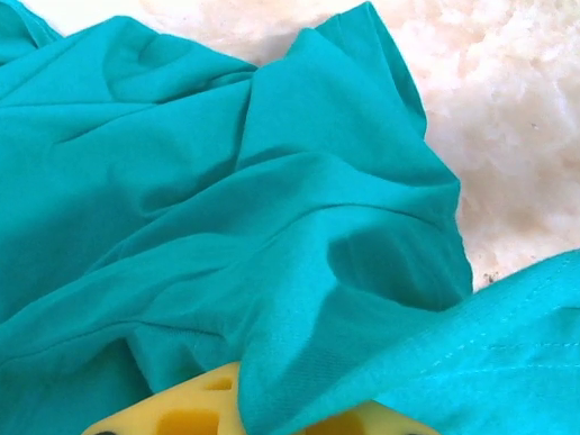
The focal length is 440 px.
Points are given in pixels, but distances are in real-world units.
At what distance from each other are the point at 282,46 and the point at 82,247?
174 mm

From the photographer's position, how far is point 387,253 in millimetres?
164

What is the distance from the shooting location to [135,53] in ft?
0.71

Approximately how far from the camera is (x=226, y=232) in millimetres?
173

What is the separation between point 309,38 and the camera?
0.22m

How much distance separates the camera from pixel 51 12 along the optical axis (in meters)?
0.23

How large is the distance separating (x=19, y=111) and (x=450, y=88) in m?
0.26

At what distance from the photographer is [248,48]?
0.880 ft

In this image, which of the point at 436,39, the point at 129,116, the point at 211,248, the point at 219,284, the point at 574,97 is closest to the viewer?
the point at 219,284

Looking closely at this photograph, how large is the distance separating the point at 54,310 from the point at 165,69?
0.406 feet

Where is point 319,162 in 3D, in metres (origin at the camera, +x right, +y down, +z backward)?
(0.011, -0.021, -0.171)

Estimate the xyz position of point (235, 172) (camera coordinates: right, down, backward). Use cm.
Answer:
(-2.2, -1.8, -17.8)

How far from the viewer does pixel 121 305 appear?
0.14 meters

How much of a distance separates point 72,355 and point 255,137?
111 mm

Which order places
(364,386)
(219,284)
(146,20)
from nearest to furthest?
1. (364,386)
2. (219,284)
3. (146,20)

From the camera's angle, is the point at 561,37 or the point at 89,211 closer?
the point at 89,211

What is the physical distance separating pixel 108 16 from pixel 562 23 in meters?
0.35

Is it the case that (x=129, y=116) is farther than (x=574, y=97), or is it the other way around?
(x=574, y=97)

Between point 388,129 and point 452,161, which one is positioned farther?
point 452,161

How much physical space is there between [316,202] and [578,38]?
1.096 feet

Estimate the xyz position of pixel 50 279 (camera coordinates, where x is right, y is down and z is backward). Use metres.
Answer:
(-0.099, 0.025, -0.174)

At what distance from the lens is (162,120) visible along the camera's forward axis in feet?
0.60

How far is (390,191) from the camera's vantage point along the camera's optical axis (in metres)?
0.17
